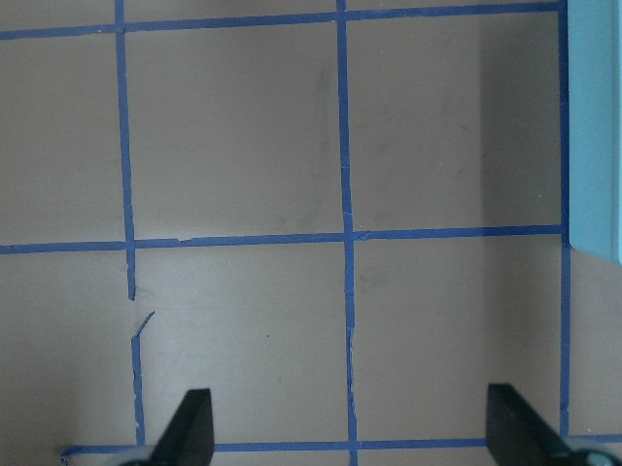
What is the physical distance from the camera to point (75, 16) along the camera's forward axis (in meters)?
0.497

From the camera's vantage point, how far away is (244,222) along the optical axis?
50.7 centimetres

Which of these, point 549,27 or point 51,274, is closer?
point 549,27

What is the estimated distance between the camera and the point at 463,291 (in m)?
0.505

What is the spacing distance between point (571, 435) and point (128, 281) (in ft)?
1.765

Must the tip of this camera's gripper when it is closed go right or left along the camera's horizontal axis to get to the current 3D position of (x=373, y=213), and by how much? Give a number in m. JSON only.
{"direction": "right", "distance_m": 0.053}

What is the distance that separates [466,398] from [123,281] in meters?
0.414

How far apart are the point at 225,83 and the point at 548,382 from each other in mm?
496

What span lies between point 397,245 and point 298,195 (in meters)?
0.124

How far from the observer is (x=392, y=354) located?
51.2cm

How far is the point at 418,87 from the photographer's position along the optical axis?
492 millimetres

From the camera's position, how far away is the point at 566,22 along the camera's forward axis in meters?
0.483

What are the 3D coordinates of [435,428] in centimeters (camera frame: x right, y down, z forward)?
(13.7, 22.9, 51.5)

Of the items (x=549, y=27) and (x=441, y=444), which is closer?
(x=549, y=27)

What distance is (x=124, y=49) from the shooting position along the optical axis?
0.498 meters

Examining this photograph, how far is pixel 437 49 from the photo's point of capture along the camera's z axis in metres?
0.489

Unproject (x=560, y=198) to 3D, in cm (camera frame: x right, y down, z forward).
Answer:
(26.9, -3.5, 49.6)

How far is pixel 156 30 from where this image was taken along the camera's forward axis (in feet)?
1.627

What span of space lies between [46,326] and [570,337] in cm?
60.1

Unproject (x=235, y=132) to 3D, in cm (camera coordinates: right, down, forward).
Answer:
(-9.1, -10.9, 50.1)

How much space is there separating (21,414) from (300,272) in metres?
0.374

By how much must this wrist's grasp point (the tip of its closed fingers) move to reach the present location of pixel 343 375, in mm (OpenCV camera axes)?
(20, 107, 355)

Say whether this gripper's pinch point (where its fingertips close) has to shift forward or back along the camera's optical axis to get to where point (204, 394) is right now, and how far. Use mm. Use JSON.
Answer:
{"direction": "back", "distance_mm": 19}

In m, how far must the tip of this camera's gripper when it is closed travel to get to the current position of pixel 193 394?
0.054
